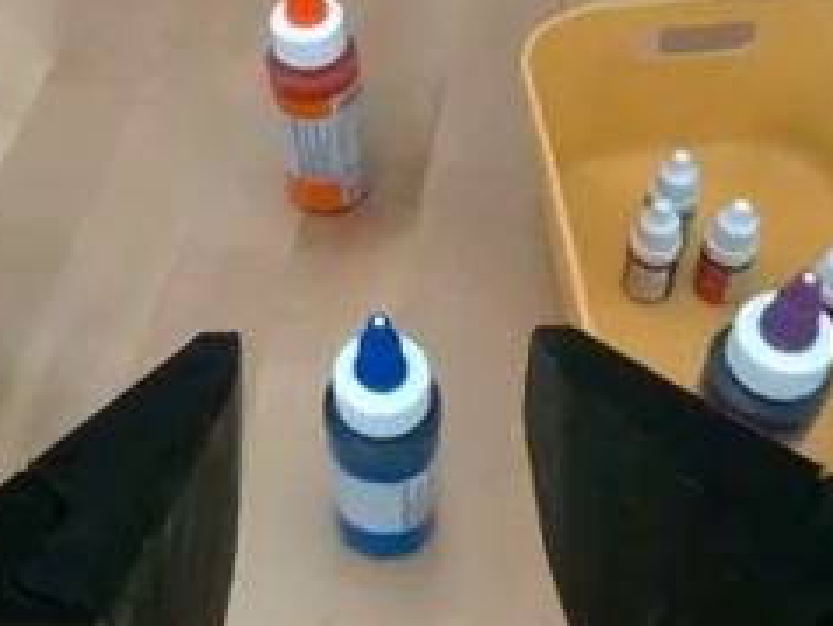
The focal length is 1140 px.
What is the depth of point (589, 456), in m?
0.090
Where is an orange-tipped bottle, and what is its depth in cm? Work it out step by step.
Pixel: (309, 40)
Edges: (275, 88), (359, 83)
Apparent size = sqrt((359 - 275)^2 + (88 - 83)^2) = 84 px
Real size ≈ 3.2 cm
Depth = focal length * real size / apparent size = 1140 * 3.2 / 84 = 43.4 cm
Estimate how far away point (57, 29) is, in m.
0.571
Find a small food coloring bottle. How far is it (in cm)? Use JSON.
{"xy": [729, 243], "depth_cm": 40.4}
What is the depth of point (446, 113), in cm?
51.1
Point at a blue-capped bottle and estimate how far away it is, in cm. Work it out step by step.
Pixel: (379, 400)
Edges: (330, 435), (435, 435)
Apparent size = 435 - 330 = 105 px
Real size ≈ 3.0 cm
Depth = focal length * real size / apparent size = 1140 * 3.0 / 105 = 32.6 cm
